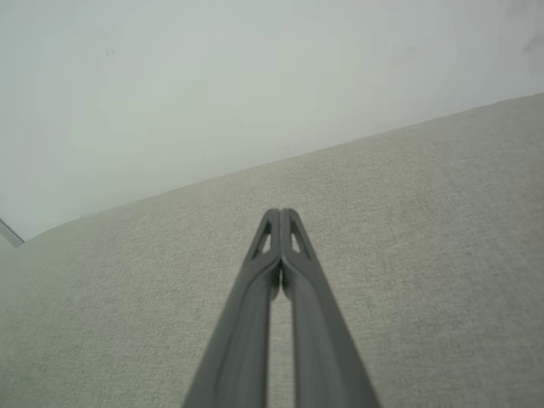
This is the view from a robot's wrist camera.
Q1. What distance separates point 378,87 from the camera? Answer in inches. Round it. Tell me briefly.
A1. From the viewpoint of this photo, point 378,87 is 20in away.

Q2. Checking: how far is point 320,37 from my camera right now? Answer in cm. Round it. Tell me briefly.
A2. In camera coordinates, point 320,37 has a depth of 48cm.

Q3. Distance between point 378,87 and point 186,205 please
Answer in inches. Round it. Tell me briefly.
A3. The estimated distance from point 186,205 to point 378,87 is 16in.

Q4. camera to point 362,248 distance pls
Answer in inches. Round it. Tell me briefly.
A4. The distance from the camera to point 362,248 is 9in.

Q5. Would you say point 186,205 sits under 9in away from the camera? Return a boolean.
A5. false

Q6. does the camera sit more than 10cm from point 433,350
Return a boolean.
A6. true

